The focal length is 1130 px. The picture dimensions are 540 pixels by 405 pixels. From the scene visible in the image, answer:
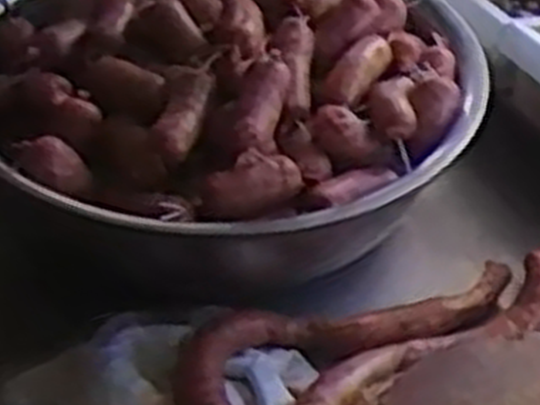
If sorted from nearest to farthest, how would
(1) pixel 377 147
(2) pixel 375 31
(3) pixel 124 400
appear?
(3) pixel 124 400 < (1) pixel 377 147 < (2) pixel 375 31

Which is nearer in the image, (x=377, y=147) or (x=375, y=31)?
(x=377, y=147)

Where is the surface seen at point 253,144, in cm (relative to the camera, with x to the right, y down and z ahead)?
(-1.0, -3.6, 70.3)

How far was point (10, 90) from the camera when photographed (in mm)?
795

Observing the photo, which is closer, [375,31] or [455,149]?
[455,149]

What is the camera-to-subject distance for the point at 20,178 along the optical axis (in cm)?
71.9

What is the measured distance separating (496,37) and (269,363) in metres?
0.31

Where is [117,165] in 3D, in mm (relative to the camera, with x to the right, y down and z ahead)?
(-97, -24, 731)

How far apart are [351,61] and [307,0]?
54 mm

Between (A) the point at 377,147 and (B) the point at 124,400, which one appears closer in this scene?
(B) the point at 124,400

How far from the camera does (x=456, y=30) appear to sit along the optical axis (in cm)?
83.3

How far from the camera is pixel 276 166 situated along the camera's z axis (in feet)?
2.33

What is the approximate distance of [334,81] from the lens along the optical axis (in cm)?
75.8

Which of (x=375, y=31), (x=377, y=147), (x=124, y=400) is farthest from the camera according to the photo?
(x=375, y=31)

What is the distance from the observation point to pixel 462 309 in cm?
78.2

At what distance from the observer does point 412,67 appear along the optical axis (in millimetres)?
788

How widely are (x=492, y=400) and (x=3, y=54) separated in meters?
0.43

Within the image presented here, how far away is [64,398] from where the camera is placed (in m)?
0.70

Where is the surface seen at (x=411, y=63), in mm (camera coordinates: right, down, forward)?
(100, -98, 792)

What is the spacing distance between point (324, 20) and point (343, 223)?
0.543ft

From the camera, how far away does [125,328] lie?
2.455ft

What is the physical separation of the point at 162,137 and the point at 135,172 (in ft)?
0.10

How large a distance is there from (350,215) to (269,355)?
109mm
